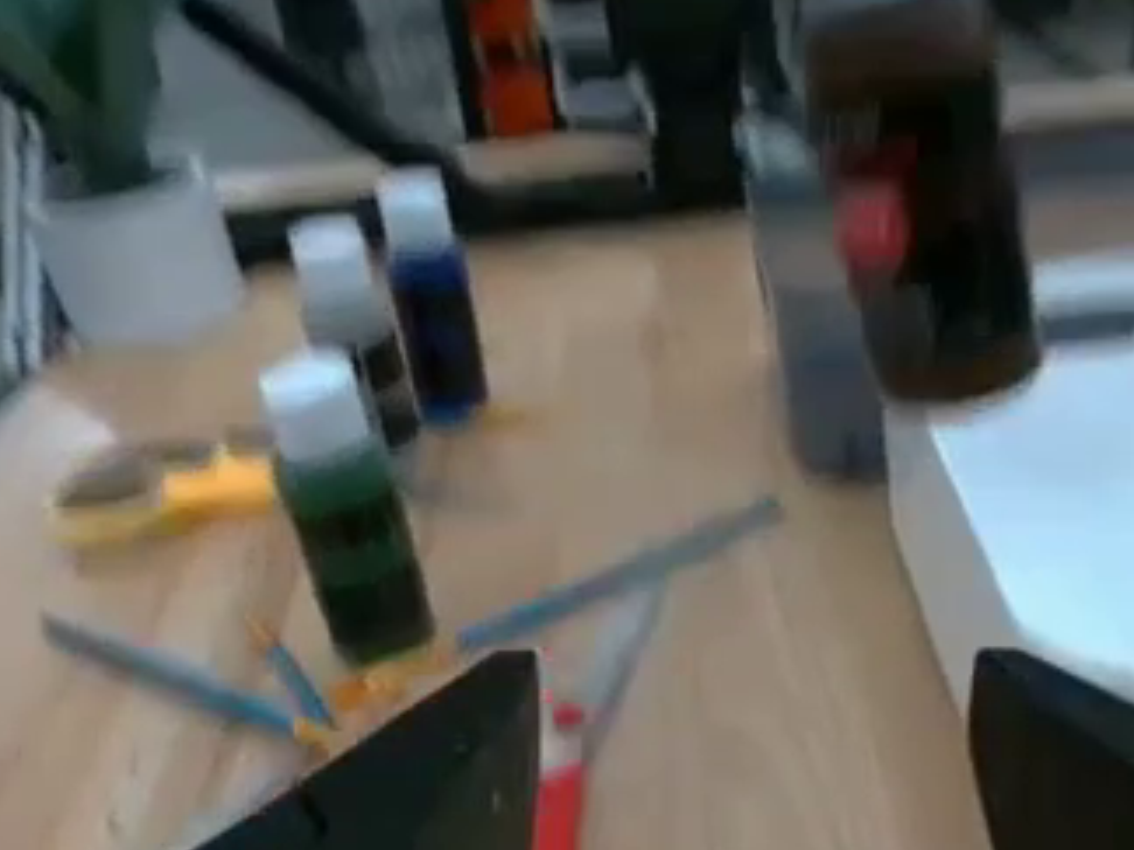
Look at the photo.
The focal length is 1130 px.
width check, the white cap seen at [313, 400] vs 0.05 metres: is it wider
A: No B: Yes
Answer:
A
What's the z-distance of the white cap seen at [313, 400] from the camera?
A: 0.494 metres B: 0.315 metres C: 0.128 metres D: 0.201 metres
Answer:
B
